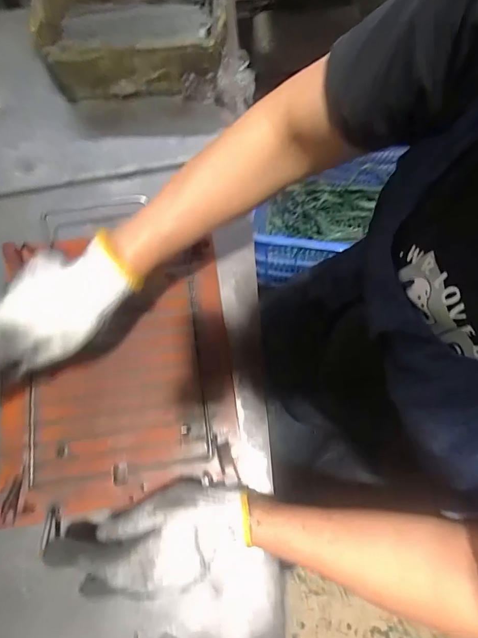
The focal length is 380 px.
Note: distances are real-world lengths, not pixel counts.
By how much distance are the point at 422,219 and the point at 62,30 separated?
616 millimetres

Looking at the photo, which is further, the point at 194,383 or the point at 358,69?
the point at 194,383

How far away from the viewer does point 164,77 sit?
1.709ft

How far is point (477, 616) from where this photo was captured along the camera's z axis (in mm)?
239

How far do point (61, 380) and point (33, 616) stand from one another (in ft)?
0.72

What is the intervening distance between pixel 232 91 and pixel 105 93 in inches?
7.18

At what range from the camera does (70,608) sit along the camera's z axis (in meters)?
0.36

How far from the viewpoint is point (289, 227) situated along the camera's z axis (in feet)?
3.97

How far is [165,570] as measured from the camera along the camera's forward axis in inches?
12.34

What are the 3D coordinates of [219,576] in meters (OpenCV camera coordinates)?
(-0.018, 0.256, 0.376)

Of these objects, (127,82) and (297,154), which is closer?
(297,154)

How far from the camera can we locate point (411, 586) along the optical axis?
0.27 m

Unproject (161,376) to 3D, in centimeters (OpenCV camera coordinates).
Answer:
(-8.4, 6.3, 41.7)

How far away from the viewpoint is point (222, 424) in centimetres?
40.4

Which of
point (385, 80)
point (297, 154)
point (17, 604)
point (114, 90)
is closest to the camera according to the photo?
point (385, 80)

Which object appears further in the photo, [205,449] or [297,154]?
[205,449]

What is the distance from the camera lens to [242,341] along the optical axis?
0.44 metres

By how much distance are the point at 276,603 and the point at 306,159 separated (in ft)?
1.38

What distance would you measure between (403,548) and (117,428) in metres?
0.29

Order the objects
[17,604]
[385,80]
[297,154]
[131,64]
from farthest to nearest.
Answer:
[131,64], [17,604], [297,154], [385,80]

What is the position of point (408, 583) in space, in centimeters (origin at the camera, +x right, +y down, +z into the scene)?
(12.4, 19.2, 26.9)

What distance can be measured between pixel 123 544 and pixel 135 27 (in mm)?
637

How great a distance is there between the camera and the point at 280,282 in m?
1.16
